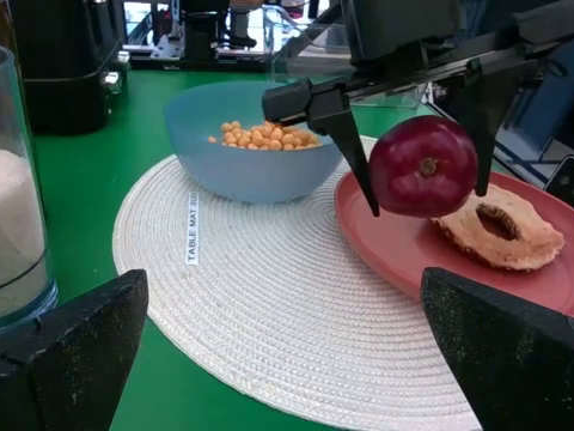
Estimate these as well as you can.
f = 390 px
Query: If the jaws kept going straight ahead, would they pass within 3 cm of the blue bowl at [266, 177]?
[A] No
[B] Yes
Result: B
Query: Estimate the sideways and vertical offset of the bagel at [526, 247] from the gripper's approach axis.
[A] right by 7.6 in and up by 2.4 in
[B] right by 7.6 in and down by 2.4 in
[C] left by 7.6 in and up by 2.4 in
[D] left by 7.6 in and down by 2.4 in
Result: B
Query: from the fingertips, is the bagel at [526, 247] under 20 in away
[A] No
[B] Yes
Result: B
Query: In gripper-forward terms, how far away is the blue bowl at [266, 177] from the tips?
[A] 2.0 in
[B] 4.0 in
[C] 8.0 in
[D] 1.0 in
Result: C
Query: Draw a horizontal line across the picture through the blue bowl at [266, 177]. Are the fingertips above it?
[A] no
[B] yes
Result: A
